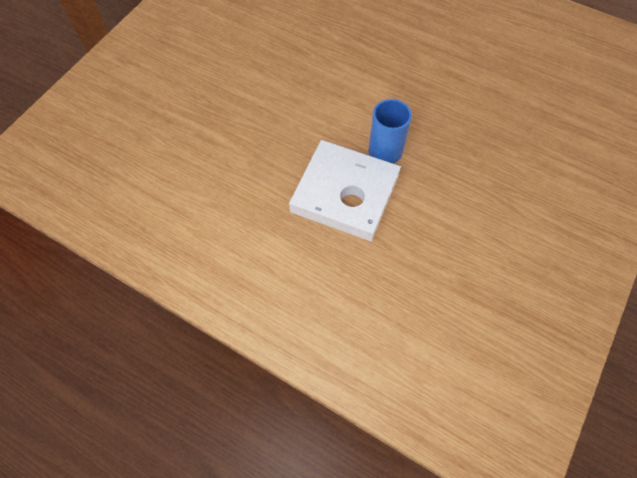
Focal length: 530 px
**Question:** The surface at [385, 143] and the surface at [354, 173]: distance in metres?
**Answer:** 0.085

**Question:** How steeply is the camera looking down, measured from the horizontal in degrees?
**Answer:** 64

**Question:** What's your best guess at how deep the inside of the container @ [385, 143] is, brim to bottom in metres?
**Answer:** 0.114

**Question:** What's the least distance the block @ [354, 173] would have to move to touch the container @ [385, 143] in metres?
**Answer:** 0.014

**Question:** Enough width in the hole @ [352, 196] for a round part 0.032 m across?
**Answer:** yes

